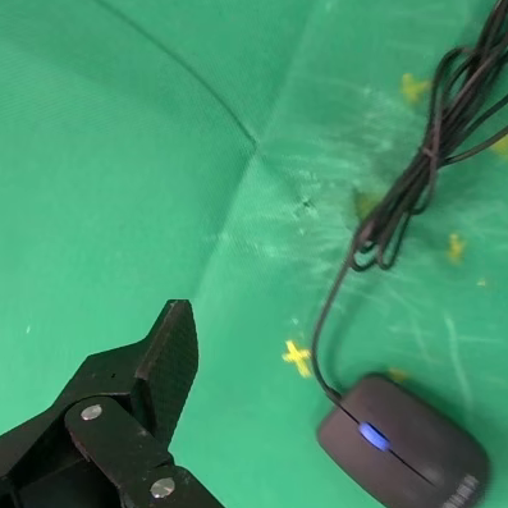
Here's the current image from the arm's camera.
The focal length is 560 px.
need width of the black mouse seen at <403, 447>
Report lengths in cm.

approx. 6.1 cm

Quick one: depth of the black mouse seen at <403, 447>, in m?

approx. 0.307 m

